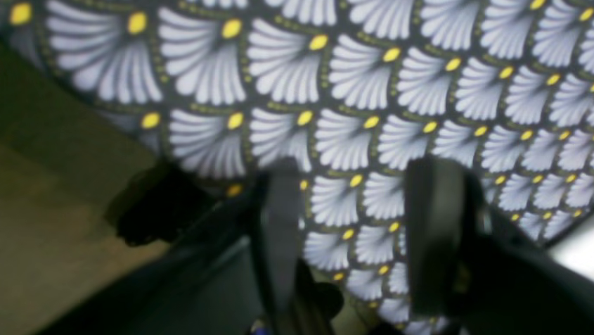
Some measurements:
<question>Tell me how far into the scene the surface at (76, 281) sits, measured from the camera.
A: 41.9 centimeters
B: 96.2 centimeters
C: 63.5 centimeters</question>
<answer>B</answer>
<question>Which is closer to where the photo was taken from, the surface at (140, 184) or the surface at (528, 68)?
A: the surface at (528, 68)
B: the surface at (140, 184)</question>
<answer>A</answer>
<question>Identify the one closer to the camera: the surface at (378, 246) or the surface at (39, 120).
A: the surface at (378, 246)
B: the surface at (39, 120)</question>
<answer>A</answer>
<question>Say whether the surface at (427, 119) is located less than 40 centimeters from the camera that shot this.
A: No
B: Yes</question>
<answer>B</answer>
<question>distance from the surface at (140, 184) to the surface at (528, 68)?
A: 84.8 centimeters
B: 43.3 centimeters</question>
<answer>A</answer>
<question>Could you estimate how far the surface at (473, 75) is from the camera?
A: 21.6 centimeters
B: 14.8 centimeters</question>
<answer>B</answer>
